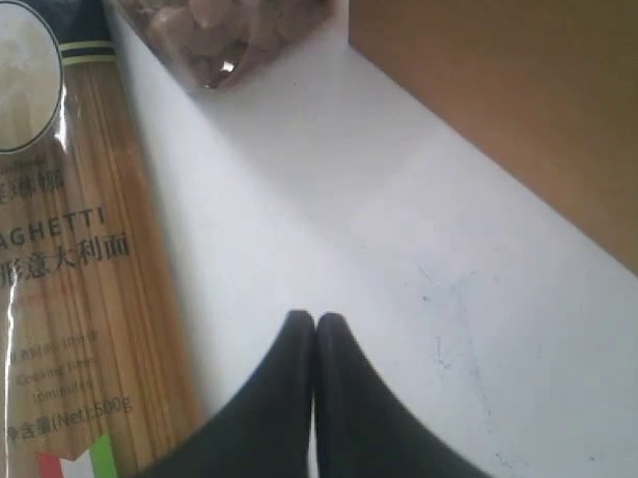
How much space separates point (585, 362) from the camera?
0.219 metres

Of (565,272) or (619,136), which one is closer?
(619,136)

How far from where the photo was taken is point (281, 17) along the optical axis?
0.737 ft

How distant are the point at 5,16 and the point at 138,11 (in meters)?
0.076

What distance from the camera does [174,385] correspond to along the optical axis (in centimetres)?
21.5

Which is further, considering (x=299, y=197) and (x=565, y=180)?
(x=299, y=197)

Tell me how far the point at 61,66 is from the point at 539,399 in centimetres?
25.1

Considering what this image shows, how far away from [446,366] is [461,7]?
0.143m

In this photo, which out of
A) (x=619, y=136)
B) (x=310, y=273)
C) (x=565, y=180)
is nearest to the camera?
(x=619, y=136)

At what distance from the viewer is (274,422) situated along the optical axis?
0.244 feet

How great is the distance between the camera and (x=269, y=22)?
22.3 cm

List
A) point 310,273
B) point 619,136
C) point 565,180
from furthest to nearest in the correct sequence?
1. point 310,273
2. point 565,180
3. point 619,136

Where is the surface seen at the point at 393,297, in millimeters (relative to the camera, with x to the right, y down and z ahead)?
(33, 26, 228)

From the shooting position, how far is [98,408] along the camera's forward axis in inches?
8.17

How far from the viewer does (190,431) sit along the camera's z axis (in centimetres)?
21.4

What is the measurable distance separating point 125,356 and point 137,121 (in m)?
0.111

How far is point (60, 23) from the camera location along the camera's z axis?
0.755 ft

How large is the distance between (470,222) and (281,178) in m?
0.088

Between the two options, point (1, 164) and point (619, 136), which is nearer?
point (619, 136)

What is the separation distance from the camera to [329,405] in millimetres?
82

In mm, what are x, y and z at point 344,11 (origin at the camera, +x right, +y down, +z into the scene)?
(13, -112, 249)

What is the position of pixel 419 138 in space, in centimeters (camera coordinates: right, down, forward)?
(4.7, -4.7, 23.7)

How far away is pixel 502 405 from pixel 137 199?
180 millimetres
